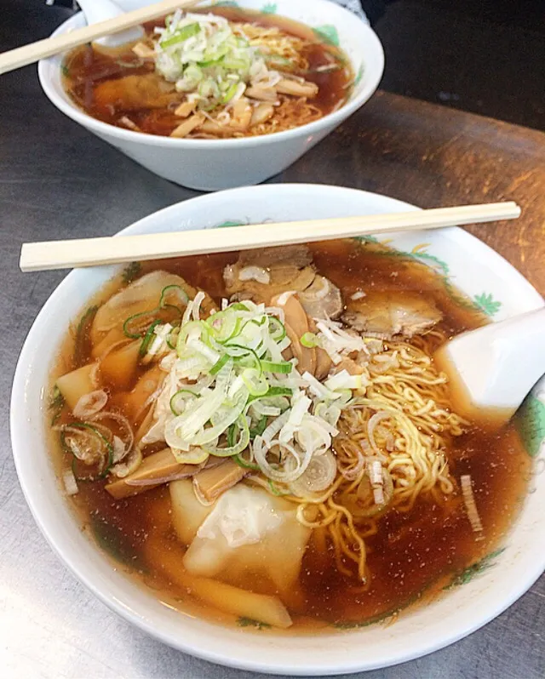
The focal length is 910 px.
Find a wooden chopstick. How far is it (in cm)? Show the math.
Position in the image: (248, 236)
Edge pixels: (20, 263), (517, 208)
Size in the image = sqrt((517 - 20)^2 + (263 - 208)^2) = 500 px
Actual size ≈ 20.5 cm
Distance from the camera = focal length * actual size / size in the image = 910 * 20.5 / 500 = 37.3 cm
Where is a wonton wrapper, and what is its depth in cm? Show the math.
Position in the image: (243, 557)
Edge pixels: (172, 511), (301, 559)
Size in the image = sqrt((301 - 172)^2 + (559 - 511)^2) = 138 px
Actual size ≈ 4.9 cm
Distance from the camera = focal length * actual size / size in the image = 910 * 4.9 / 138 = 32.3 cm
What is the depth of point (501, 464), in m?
0.347
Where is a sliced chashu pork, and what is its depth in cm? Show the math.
Position in the image: (283, 278)
Edge pixels: (227, 265), (341, 297)
Size in the image = sqrt((341 - 227)^2 + (297 - 265)^2) = 118 px
Actual size ≈ 5.2 cm
Distance from the camera = focal length * actual size / size in the image = 910 * 5.2 / 118 = 40.1 cm
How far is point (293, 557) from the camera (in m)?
0.325
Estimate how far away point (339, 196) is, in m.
0.397
